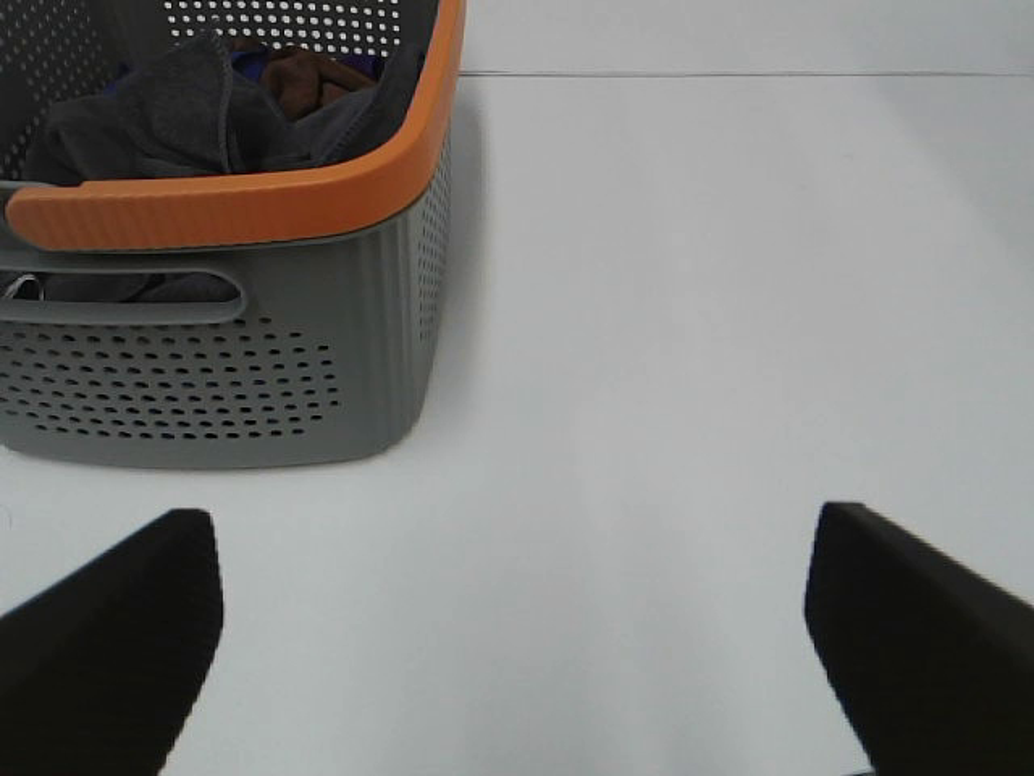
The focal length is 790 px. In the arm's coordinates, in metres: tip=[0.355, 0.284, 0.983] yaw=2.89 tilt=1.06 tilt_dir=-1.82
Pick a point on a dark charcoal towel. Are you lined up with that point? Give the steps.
Dark charcoal towel: at (178, 113)
Going straight down, the gripper lands: below the image
Error right in the image ≈ -0.178 m
Error up in the image ≈ 0.328 m
Image right, in the arm's axes = (cos(yaw), sin(yaw)) = (cos(2.89), sin(2.89)) = (-0.969, 0.249)
Image up, in the arm's axes = (-sin(yaw), cos(yaw)) = (-0.249, -0.969)
Move = error right × image right + error up × image up = -0.178 × (-0.969, 0.249) + 0.328 × (-0.249, -0.969) = (0.091, -0.362) m
Goal = tip + move = (0.355, 0.284) + (0.091, -0.362) = (0.446, -0.078) m
Length of the move = √(0.091² + (-0.362)²) = 0.373 m
Lined up (within 0.02 m)? 0.373 ≥ 0.02, so no
